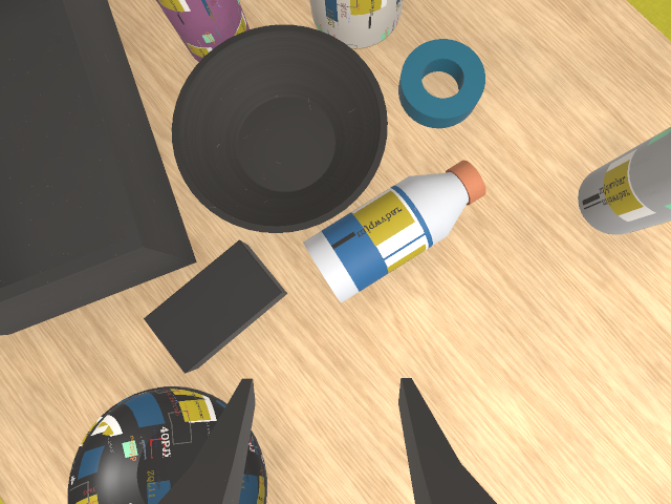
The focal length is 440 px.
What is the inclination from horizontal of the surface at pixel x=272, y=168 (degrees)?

0

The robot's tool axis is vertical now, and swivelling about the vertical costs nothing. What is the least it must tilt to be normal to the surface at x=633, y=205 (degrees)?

90

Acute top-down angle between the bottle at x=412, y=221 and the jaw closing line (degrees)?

32

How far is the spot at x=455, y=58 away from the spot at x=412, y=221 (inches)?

5.6

